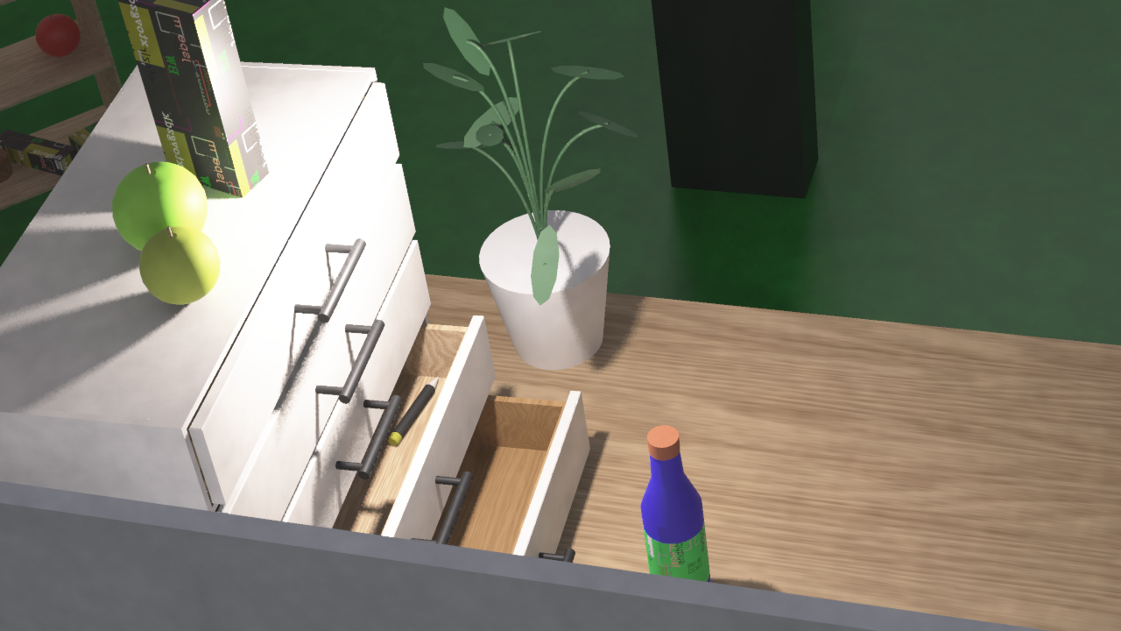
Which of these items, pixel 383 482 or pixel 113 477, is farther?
pixel 383 482

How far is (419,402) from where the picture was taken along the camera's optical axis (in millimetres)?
2247

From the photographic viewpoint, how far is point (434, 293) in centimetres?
257.0

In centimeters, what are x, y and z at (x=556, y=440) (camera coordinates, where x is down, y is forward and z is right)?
(13.0, 221.3, -0.4)

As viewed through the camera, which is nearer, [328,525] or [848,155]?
[328,525]

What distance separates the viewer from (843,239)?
3.595 meters

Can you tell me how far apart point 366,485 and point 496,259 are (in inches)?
13.43

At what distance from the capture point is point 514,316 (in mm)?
2385

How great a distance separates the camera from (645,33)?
4.141 metres

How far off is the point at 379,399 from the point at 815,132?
1777 millimetres

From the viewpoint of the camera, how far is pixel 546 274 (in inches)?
87.62

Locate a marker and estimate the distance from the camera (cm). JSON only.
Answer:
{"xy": [412, 413], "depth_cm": 223.6}

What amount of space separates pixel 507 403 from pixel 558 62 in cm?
190.2

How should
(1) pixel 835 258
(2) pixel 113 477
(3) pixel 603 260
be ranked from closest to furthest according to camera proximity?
(2) pixel 113 477 < (3) pixel 603 260 < (1) pixel 835 258

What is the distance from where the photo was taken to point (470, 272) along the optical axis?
364.8 cm

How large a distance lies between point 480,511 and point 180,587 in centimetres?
77.0

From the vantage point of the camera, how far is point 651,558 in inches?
82.32

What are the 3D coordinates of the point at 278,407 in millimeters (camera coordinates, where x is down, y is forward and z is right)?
(80, 1863, -248)
